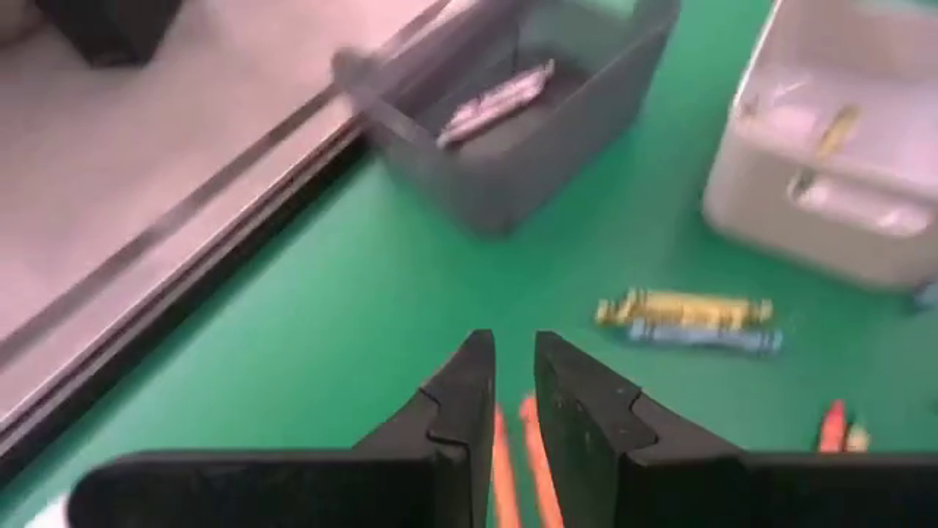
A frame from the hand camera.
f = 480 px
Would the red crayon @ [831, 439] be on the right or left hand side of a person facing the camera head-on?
left
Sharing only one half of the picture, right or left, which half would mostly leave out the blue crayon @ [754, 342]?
left
